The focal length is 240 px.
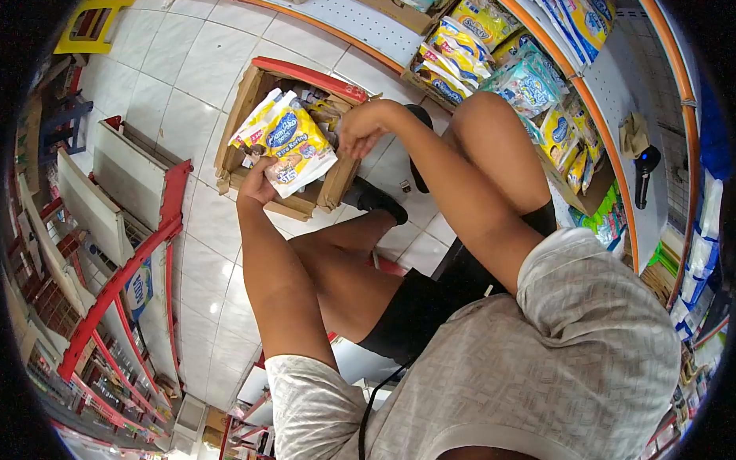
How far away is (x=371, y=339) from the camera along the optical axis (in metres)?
0.434

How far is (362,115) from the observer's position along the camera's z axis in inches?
13.85

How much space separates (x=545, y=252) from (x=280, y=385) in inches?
12.15

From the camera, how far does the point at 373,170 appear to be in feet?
2.724

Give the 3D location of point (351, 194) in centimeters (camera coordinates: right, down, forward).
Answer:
(-5.6, -12.0, 81.8)

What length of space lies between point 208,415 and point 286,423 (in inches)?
146.45

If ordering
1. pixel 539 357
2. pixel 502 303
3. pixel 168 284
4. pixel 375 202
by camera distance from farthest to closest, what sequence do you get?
pixel 168 284 > pixel 375 202 > pixel 502 303 > pixel 539 357

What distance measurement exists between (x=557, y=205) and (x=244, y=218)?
98.0 centimetres

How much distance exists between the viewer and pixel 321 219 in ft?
3.011

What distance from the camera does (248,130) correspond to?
0.419 meters

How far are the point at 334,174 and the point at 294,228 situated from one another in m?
0.437

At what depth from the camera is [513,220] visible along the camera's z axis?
0.912 feet

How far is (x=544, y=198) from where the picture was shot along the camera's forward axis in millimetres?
299

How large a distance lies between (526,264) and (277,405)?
0.302m

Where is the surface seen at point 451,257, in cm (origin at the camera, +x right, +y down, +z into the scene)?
(18.0, 6.0, 49.8)

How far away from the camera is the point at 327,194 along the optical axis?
0.548m

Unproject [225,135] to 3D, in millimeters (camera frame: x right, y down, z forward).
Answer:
(-309, -207, 431)

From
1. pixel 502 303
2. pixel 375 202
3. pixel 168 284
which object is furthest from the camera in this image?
pixel 168 284

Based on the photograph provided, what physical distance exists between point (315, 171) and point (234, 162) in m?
0.227

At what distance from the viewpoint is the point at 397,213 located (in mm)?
765

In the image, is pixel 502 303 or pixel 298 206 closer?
pixel 502 303

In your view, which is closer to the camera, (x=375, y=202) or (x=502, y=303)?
(x=502, y=303)

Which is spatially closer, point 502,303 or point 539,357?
point 539,357
